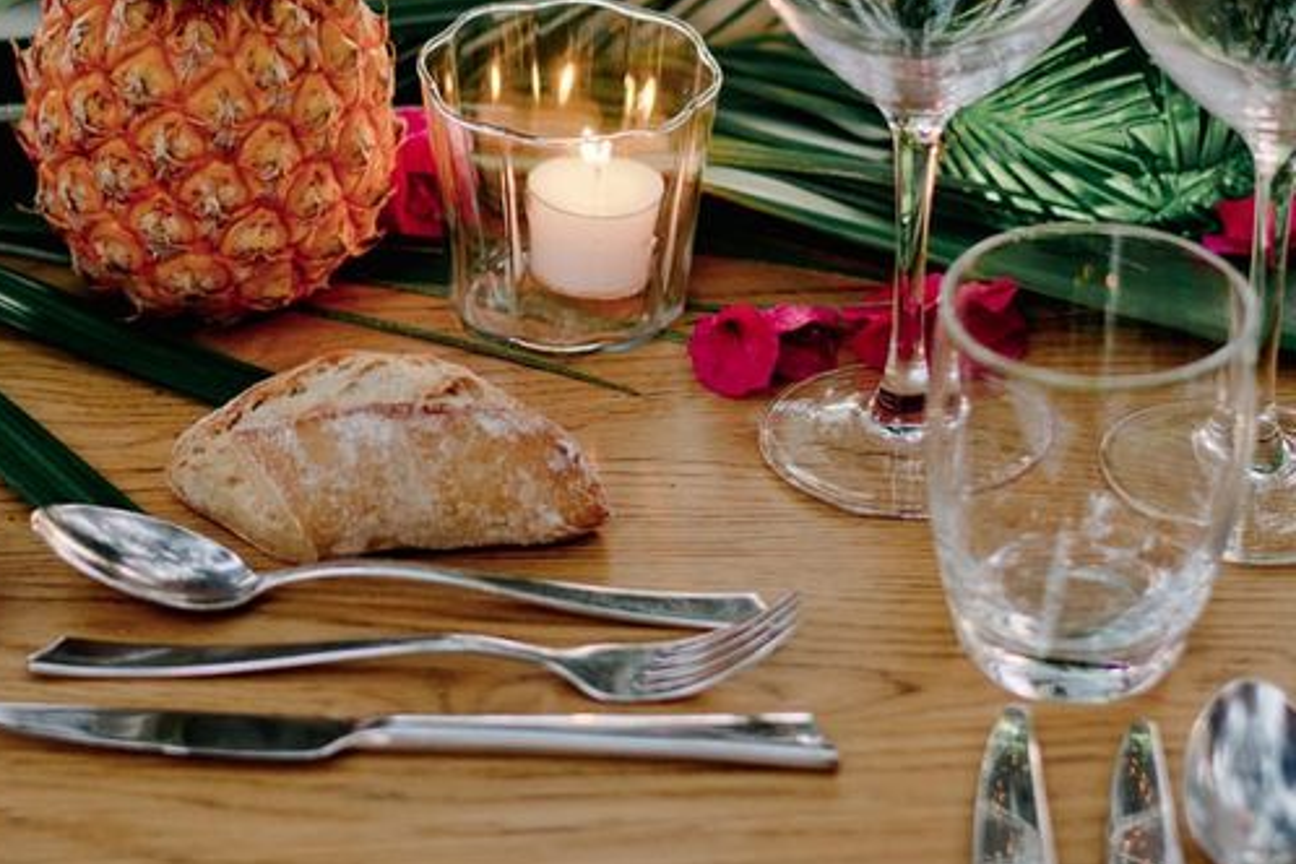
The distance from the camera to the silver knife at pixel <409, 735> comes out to 989 mm.
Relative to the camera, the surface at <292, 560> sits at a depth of 1056 mm.
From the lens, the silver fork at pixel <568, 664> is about 1006 mm away.
